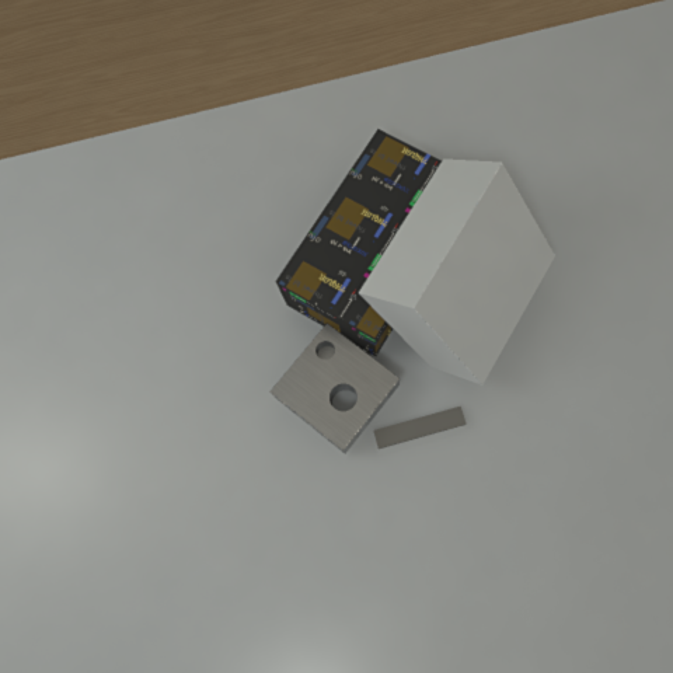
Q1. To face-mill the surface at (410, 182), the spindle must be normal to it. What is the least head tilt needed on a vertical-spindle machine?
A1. 0°.

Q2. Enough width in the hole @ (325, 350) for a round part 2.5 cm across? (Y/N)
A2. N.

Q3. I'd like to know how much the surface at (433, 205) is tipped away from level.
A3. 36°.

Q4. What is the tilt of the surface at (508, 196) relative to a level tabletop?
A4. 54°.

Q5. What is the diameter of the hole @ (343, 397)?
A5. 1.9 cm.

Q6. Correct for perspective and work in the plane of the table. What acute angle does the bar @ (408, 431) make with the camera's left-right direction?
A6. 15°.

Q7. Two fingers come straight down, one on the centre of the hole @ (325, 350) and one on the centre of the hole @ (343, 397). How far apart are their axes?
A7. 3.5 cm.

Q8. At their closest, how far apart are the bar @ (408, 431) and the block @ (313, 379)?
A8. 0.6 cm.

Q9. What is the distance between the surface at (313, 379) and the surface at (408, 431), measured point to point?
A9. 7.4 cm.

